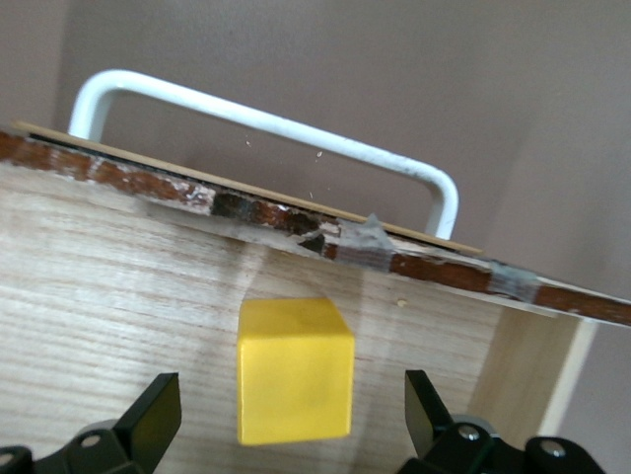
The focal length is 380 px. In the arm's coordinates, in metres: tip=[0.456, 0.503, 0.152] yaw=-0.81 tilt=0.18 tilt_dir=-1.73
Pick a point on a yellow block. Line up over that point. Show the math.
Yellow block: at (294, 368)
Where the gripper would land: (292, 377)
Offset right in the image ≈ 0.000 m
Offset up in the image ≈ 0.013 m
Image right, in the arm's axes = (cos(yaw), sin(yaw)) = (cos(-0.81), sin(-0.81)) = (0.689, -0.724)
Image up, in the arm's axes = (-sin(yaw), cos(yaw)) = (0.724, 0.689)
Move = offset right × image right + offset up × image up = 0.000 × (0.689, -0.724) + 0.013 × (0.724, 0.689) = (0.009, 0.009) m
Target = tip + move = (0.456, 0.503) + (0.009, 0.009) = (0.465, 0.512) m
Distance to move = √(0.009² + 0.009²) = 0.013 m
Lined up before moving (within 0.02 m)? 0.013 < 0.02, so yes
